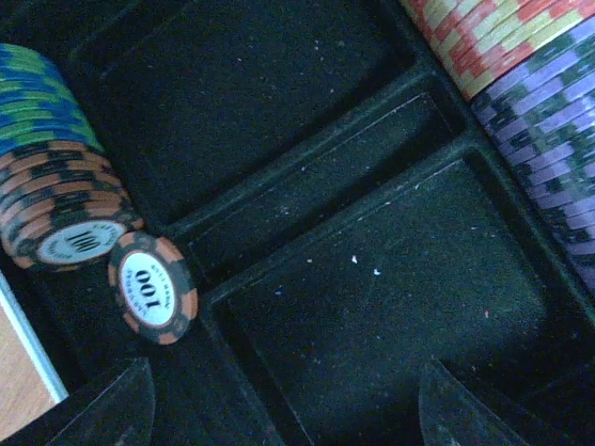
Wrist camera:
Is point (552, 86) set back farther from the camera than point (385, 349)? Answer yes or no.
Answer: No.
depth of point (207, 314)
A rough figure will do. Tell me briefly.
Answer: 136 millimeters, roughly.
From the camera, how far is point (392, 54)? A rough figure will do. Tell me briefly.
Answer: That's 143 millimeters.
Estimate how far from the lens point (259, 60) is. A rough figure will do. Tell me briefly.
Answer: Around 150 millimeters.
